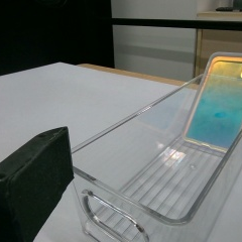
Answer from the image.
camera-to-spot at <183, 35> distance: 57 in
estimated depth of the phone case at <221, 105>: 11 in
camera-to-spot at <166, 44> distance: 61 in
